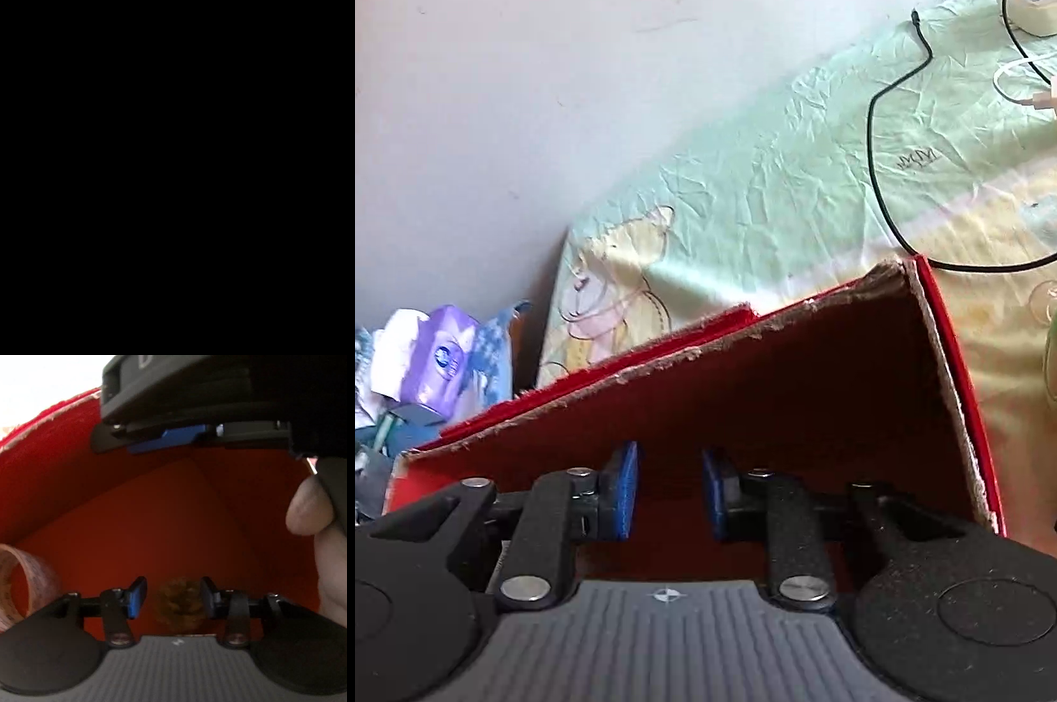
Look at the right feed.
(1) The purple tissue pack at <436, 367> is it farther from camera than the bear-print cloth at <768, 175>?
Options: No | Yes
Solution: Yes
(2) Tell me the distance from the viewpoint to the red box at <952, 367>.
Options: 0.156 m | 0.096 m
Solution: 0.096 m
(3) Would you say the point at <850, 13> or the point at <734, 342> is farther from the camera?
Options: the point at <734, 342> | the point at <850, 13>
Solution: the point at <850, 13>
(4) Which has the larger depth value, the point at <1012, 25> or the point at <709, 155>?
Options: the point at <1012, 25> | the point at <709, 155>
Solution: the point at <709, 155>
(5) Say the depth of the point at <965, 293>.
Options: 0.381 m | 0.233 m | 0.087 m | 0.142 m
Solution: 0.233 m
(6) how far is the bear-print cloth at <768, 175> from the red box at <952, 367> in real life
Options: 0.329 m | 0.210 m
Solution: 0.329 m
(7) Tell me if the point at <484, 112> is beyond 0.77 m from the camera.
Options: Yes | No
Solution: No
